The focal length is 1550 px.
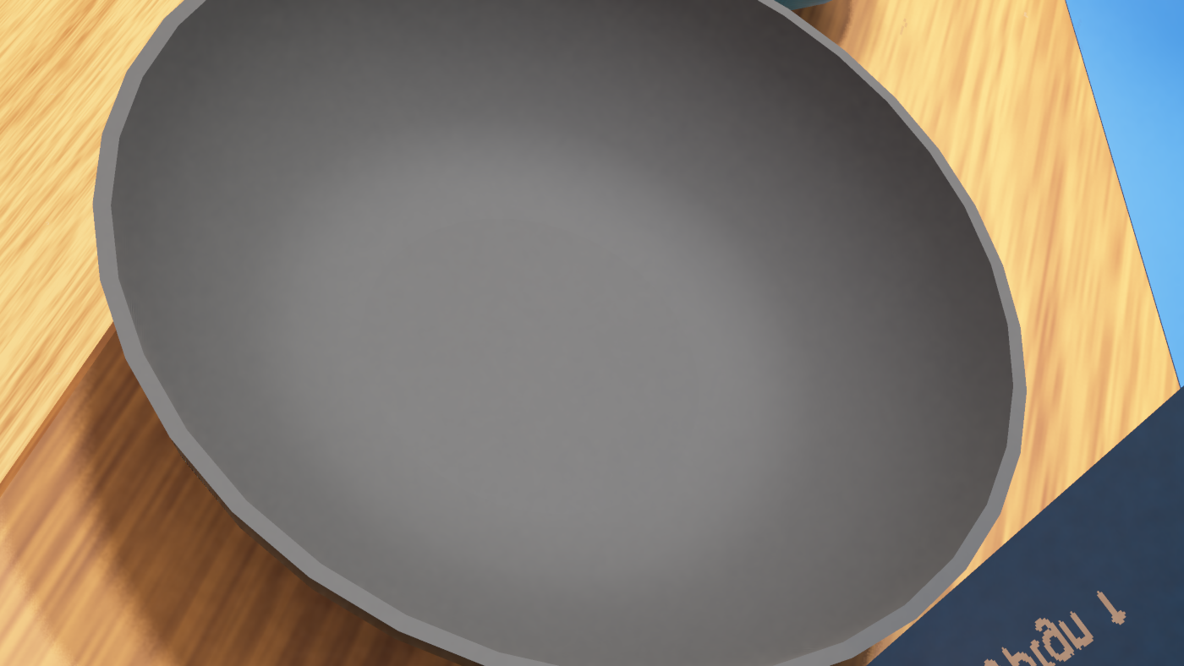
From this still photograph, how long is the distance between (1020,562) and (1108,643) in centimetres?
1.6

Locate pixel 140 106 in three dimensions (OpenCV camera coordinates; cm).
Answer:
(-8.2, -4.1, 28.2)

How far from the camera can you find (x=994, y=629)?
0.23 m

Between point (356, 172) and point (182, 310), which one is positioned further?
point (356, 172)

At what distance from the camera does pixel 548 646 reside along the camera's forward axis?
272 mm

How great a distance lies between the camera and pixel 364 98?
0.34 metres

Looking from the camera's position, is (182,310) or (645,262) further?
(645,262)

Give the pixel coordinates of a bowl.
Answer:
(564, 321)

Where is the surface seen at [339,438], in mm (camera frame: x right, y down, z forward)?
(-49, 20, 300)

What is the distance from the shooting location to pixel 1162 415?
0.19m

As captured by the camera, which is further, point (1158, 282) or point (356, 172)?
point (1158, 282)

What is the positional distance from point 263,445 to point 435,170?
0.290 feet

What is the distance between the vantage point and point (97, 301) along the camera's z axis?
1062 mm

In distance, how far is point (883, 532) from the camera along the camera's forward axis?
302mm

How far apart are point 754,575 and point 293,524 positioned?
0.297 feet

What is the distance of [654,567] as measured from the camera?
304mm

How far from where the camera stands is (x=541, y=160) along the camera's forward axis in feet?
1.17

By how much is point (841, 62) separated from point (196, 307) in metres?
0.15
